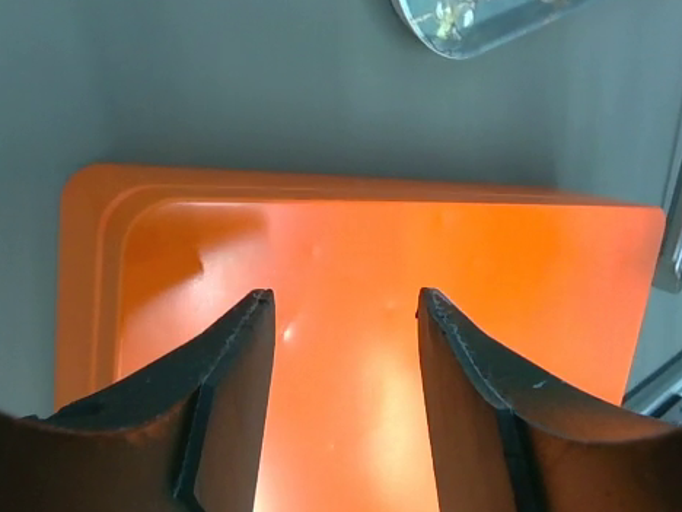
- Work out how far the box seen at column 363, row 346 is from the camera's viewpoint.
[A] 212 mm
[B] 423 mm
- [A]
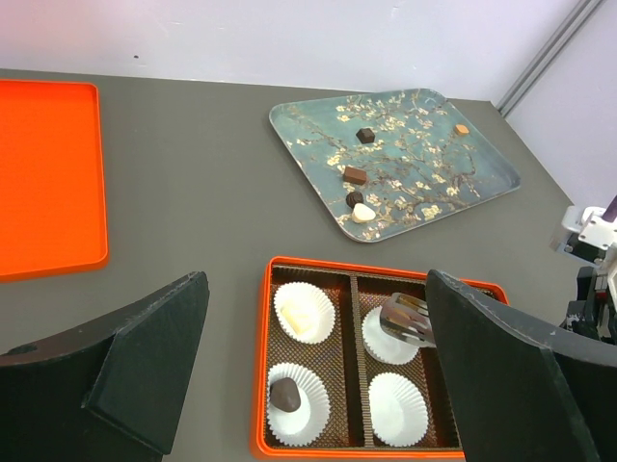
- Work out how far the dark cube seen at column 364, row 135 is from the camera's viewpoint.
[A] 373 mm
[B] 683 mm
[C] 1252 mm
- [B]
